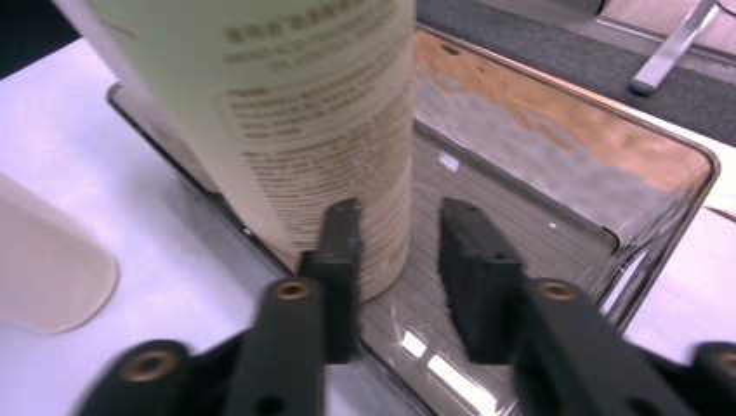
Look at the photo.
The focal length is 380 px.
[request] Where in the image can you see the tray?
[reply] (686,165)
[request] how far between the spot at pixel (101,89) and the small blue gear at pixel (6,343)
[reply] Not in the image.
